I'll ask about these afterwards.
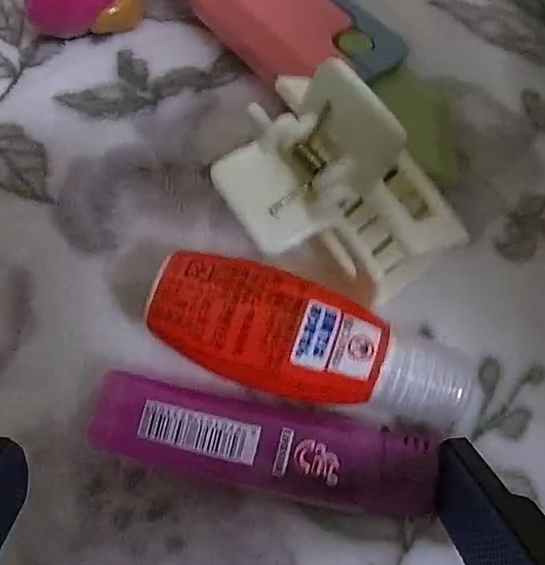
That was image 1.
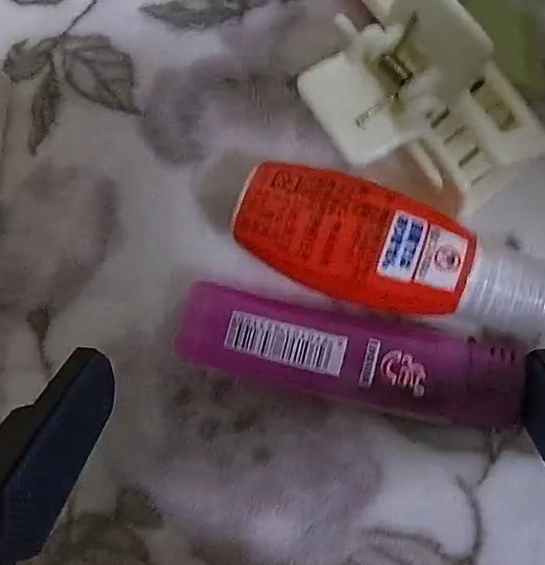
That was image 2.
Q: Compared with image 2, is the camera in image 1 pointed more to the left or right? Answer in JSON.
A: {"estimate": "right"}
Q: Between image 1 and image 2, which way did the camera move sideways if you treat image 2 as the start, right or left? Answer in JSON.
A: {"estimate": "right"}
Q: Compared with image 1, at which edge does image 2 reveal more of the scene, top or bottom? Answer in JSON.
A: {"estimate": "bottom"}
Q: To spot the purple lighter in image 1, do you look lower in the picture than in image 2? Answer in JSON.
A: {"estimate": "yes"}
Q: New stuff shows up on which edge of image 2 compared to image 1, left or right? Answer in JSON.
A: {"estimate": "left"}
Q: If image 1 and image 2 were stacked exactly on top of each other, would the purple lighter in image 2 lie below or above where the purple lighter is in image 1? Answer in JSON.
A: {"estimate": "above"}
